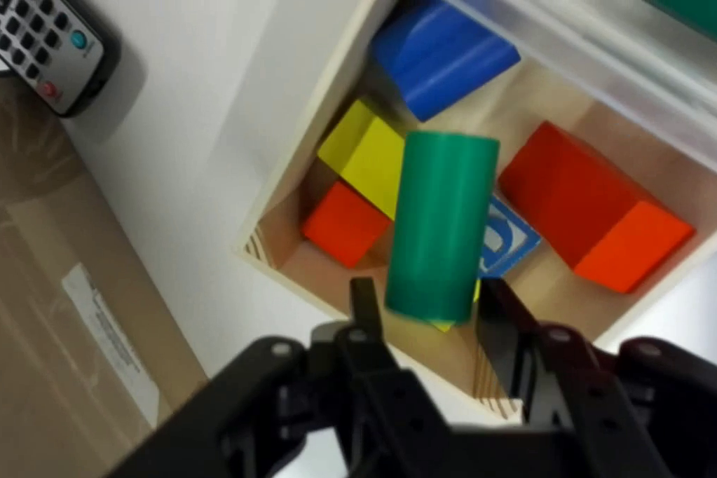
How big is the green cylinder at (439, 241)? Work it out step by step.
True span ≈ 5.9 cm
Endpoints: (429, 320), (453, 133)
Span in pixels = sqrt((453 - 429)^2 + (320 - 133)^2) = 189 px
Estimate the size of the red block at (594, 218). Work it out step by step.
True span ≈ 6.7 cm
Endpoints: (516, 156), (655, 267)
Span in pixels = sqrt((655 - 516)^2 + (267 - 156)^2) = 178 px
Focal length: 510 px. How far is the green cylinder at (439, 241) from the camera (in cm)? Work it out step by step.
Distance from the camera = focal length * true span / span in pixels = 510 * 5.9 / 189 = 15.9 cm
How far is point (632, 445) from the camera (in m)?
0.08
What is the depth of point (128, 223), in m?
0.29
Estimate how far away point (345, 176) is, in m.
0.21
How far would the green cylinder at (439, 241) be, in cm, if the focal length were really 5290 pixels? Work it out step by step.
Distance from the camera = focal length * true span / span in pixels = 5290 * 5.9 / 189 = 165.1 cm
